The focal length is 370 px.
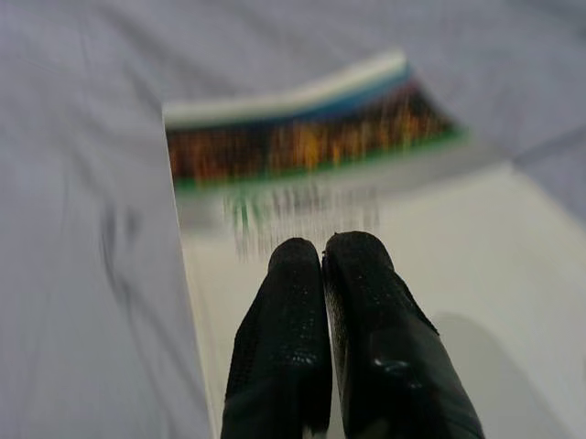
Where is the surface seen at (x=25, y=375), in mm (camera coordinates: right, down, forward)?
(-147, 85, 197)

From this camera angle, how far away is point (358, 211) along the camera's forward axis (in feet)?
0.718

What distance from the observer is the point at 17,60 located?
37.6cm

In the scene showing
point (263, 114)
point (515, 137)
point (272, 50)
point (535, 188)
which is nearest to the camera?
point (535, 188)

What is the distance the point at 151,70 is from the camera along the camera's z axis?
0.340 meters

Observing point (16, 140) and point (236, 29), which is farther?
point (236, 29)

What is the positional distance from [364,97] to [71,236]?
0.237m

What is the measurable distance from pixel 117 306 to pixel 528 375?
20.5cm

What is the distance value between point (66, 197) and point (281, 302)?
0.866ft

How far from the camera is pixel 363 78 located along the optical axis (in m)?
0.311

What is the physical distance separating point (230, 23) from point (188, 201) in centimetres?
23.5

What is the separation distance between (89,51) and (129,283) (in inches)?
10.89

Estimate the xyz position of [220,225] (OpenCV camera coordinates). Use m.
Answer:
(-0.047, 0.004, 0.225)

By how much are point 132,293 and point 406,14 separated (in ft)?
1.141

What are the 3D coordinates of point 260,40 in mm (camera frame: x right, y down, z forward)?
(-36, -174, 360)

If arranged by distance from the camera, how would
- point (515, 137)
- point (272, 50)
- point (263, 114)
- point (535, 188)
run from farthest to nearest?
point (272, 50)
point (263, 114)
point (515, 137)
point (535, 188)

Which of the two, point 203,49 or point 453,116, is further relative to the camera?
point 203,49

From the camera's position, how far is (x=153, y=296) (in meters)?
0.211

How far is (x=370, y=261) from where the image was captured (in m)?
0.077

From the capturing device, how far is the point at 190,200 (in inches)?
9.60

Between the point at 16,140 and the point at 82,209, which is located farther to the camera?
the point at 16,140

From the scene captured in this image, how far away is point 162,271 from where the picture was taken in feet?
0.719

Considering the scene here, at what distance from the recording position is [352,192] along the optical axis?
228 millimetres
